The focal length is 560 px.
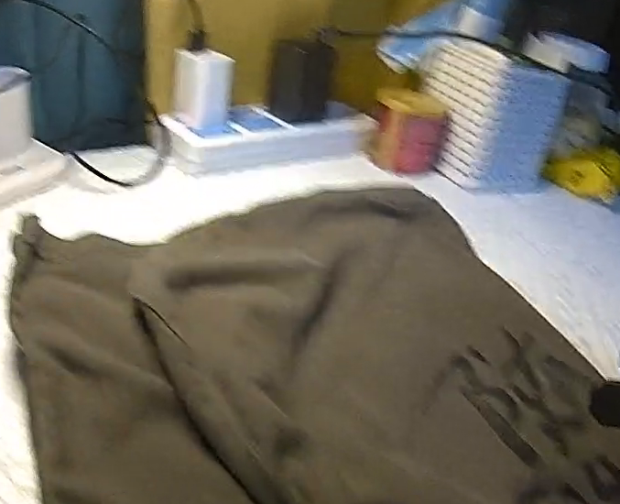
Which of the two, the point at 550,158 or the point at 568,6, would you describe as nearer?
the point at 550,158

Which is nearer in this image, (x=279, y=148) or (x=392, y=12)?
(x=279, y=148)

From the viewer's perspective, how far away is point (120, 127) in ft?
1.430

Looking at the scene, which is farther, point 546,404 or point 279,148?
point 279,148

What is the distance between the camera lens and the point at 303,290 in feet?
0.915

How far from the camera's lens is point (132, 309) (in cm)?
23.8

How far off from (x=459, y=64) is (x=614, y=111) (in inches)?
8.01

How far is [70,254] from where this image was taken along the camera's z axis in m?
0.272

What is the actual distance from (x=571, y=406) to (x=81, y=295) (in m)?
0.238

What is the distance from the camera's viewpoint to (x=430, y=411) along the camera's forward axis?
0.766 ft

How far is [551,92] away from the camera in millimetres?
441

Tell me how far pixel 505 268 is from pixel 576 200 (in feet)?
0.631

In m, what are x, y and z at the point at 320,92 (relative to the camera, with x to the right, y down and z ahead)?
(0.009, -0.133, 0.453)

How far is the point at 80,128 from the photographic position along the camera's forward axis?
42.2cm

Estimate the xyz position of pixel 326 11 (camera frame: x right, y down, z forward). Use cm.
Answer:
(1.4, -20.6, 44.7)

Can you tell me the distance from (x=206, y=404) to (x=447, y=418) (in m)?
0.105

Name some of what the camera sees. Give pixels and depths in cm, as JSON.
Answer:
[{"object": "dark olive garment", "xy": [307, 399], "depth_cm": 22.8}]

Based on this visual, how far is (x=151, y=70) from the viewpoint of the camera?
1.370ft
